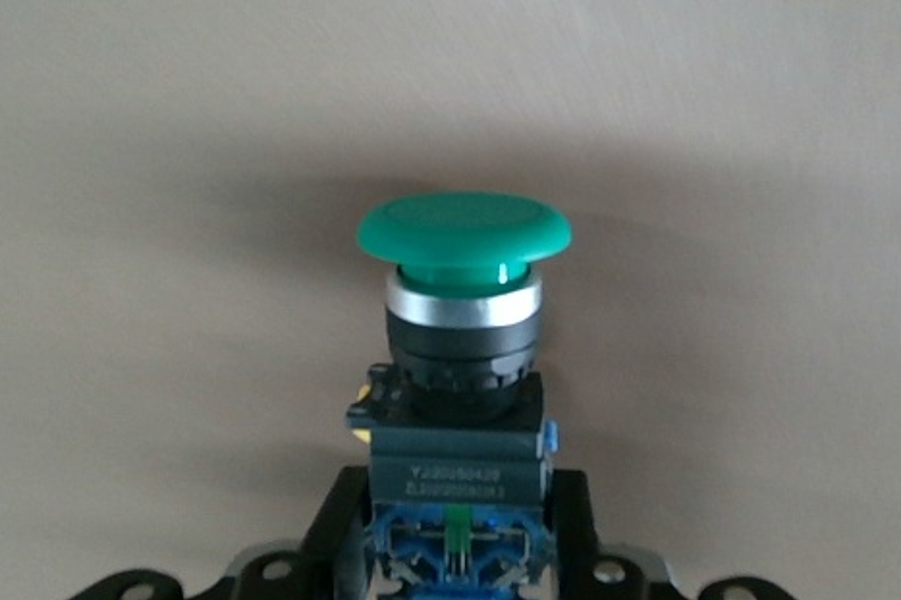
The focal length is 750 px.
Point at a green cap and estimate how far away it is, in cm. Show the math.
Pixel: (454, 242)
Edge pixels: (359, 244), (568, 244)
Size in pixels = 568 − 359 = 209 px
Real size ≈ 3.7 cm
Distance from the camera = focal length × real size / size in pixels = 750 × 3.7 / 209 = 13.3 cm
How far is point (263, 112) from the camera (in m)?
0.167
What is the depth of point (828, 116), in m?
0.164
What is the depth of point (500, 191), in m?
0.169
